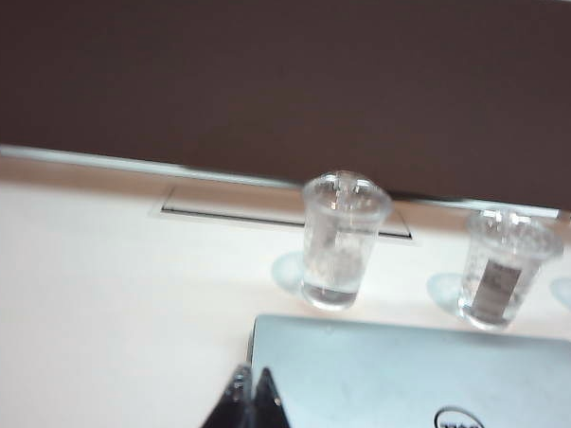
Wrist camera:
### Report the point-to-point distance between the coffee cup at pixel (x=343, y=240) and the spot at pixel (x=487, y=371). Answer in a sentence.
Measured in 3D, the distance from the coffee cup at pixel (x=343, y=240) to the spot at pixel (x=487, y=371) is 17.3 centimetres.

### Give the 3D distance separating the laptop at pixel (x=412, y=381) and the spot at pixel (x=515, y=352). Answer in a sentence.
The straight-line distance between the laptop at pixel (x=412, y=381) and the spot at pixel (x=515, y=352) is 12.4 centimetres.

### How far from the camera would you say the spot at pixel (x=515, y=352) is? Answer in a sentence.
Relative to the camera, the spot at pixel (x=515, y=352) sits at a depth of 41.1 centimetres.

### Find the depth of the laptop at pixel (x=412, y=381). Answer in a sentence.
Along the camera's viewing axis, the laptop at pixel (x=412, y=381) is 36.4 centimetres out.

### So how much further back is the spot at pixel (x=140, y=109) than the spot at pixel (x=487, y=371), then? Answer in a sentence.
The extra depth of the spot at pixel (x=140, y=109) over the spot at pixel (x=487, y=371) is 30.7 centimetres.

### Need to know the nearer one: the coffee cup at pixel (x=343, y=240) or the spot at pixel (x=21, y=219). Answer in a sentence.
Depth-wise, of the coffee cup at pixel (x=343, y=240) and the spot at pixel (x=21, y=219), the nearer is the coffee cup at pixel (x=343, y=240).

